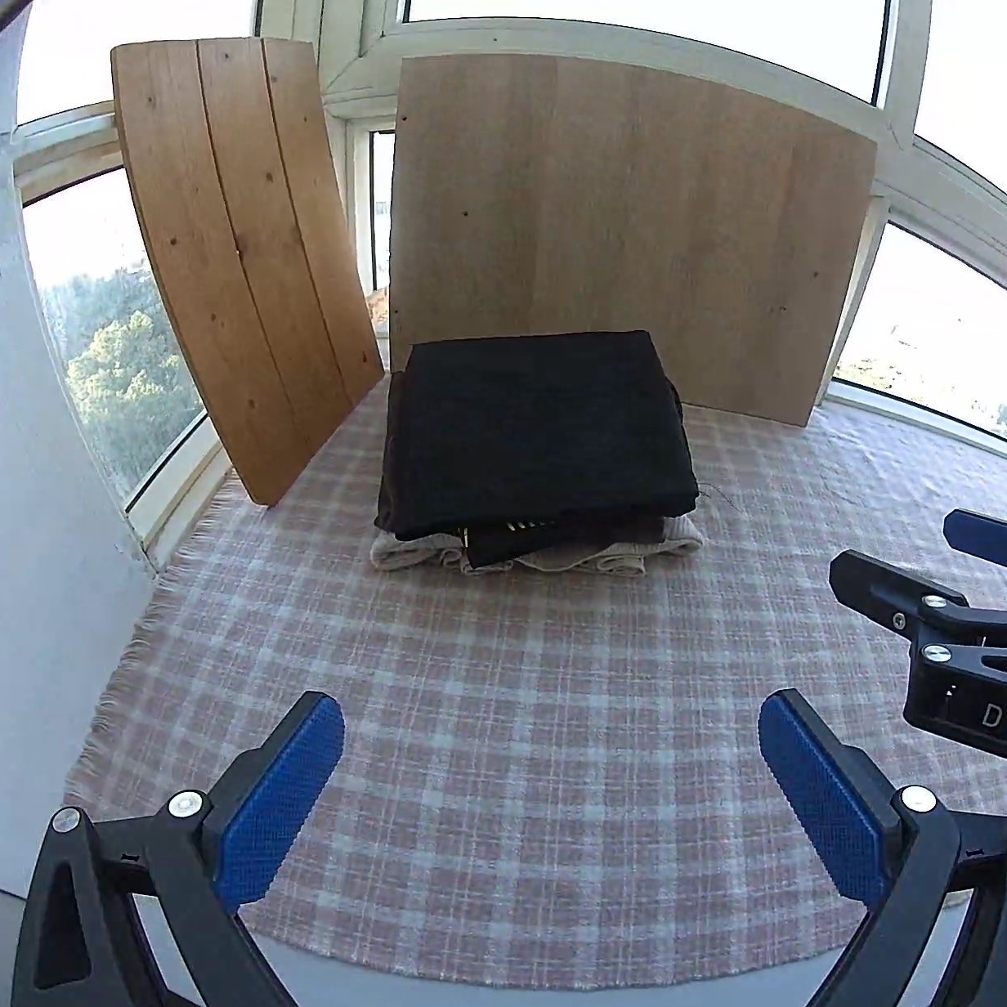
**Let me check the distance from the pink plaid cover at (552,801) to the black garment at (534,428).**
23.5 cm

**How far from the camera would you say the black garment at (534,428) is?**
33.6 cm

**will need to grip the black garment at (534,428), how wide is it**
21.1 cm

